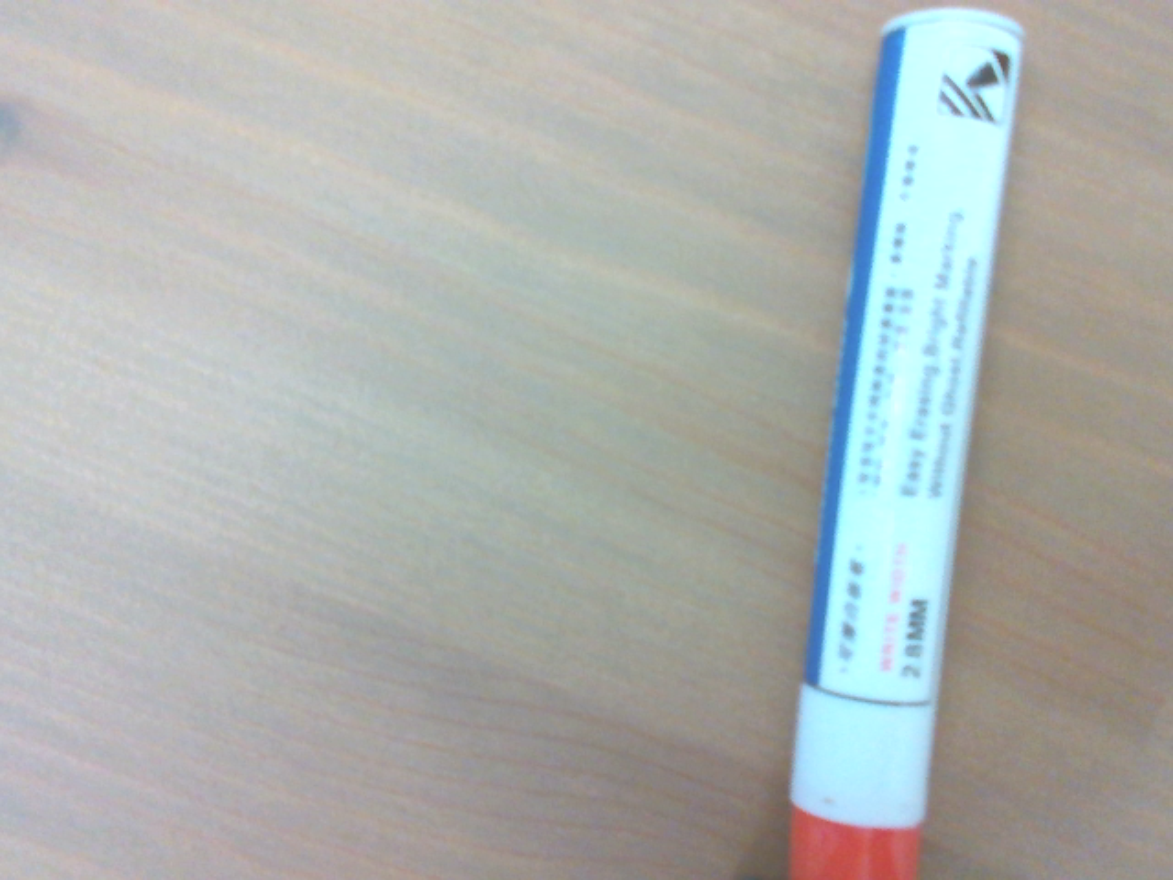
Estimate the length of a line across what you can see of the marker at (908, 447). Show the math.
True size ~ 1.5 cm
Edge pixels: (831, 438), (964, 455)
Size in the image = sqrt((964 - 831)**2 + (455 - 438)**2) = 134 px
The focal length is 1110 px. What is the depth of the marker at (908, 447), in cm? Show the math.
Depth = focal length * true size / size in the image = 1110 * 1.5 / 134 = 12.4 cm
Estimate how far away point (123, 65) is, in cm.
14.0
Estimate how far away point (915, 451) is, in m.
0.125
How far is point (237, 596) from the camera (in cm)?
14.0
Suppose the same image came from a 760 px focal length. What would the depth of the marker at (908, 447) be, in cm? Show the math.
Depth = focal length * true size / size in the image = 760 * 1.5 / 134 = 8.5 cm
